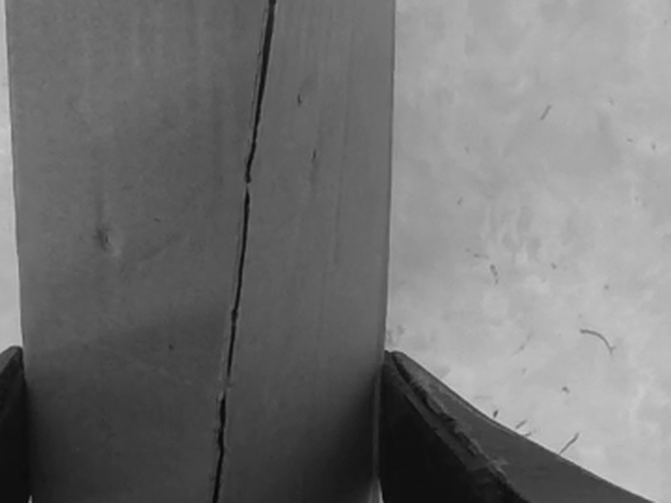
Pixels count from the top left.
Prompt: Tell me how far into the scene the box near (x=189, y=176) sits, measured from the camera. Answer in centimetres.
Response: 11.6

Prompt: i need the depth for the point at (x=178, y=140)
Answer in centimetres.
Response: 11.7

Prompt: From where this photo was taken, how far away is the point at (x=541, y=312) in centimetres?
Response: 36.8

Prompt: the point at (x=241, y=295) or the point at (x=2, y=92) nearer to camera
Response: point at (x=241, y=295)

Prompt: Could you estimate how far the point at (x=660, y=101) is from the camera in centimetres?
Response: 37.9

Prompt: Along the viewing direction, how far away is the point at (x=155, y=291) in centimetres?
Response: 11.7

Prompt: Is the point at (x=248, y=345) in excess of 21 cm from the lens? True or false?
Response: false

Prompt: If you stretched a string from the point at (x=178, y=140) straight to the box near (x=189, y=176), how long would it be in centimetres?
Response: 0.6

